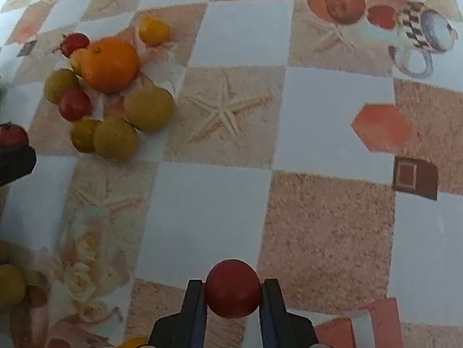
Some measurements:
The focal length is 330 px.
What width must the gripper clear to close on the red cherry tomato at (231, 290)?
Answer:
2.0 cm
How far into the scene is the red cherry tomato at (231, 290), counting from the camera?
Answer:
11.0 cm
